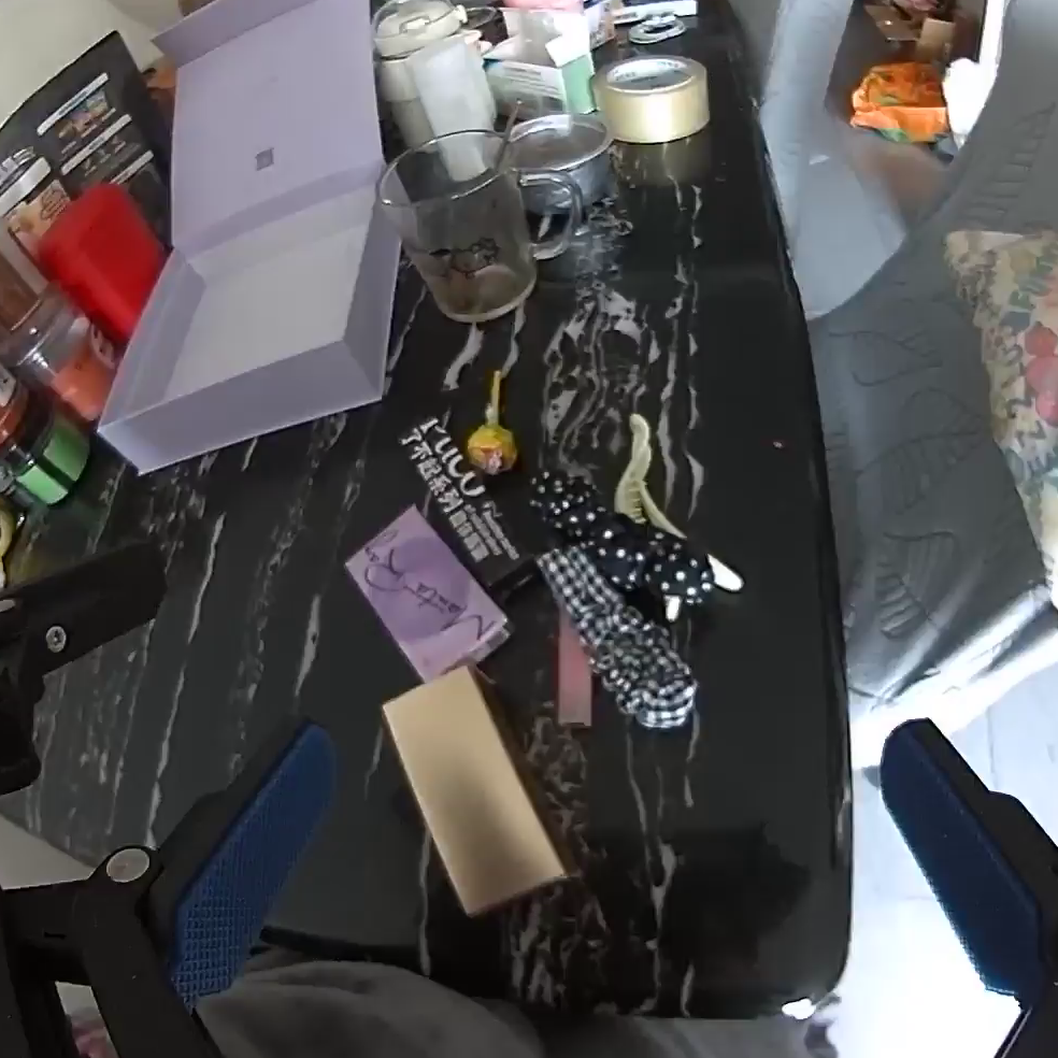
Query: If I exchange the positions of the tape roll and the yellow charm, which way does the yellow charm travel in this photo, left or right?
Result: right
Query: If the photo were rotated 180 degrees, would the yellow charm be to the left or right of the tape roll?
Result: right
